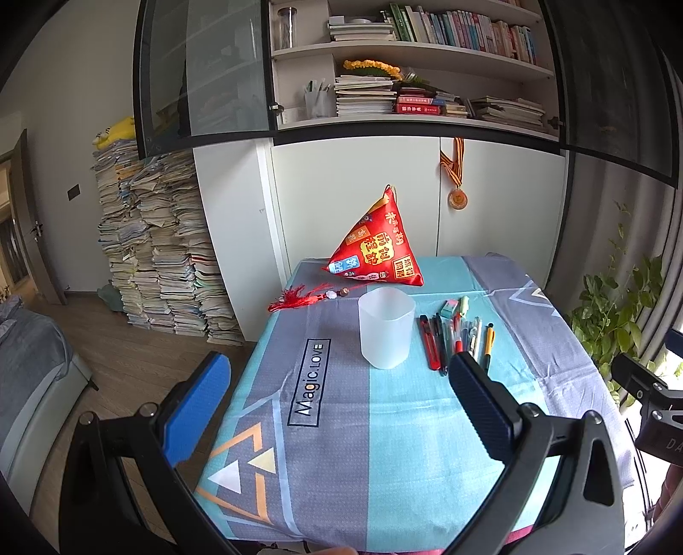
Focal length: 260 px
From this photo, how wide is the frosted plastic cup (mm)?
72 millimetres wide.
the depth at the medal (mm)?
Its depth is about 738 millimetres.
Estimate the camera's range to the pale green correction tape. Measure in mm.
I'd say 450 millimetres.
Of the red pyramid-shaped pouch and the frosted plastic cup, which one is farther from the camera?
That's the red pyramid-shaped pouch.
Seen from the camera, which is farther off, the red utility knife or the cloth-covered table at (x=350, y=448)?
Farther: the red utility knife
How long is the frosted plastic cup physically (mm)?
118 millimetres end to end.
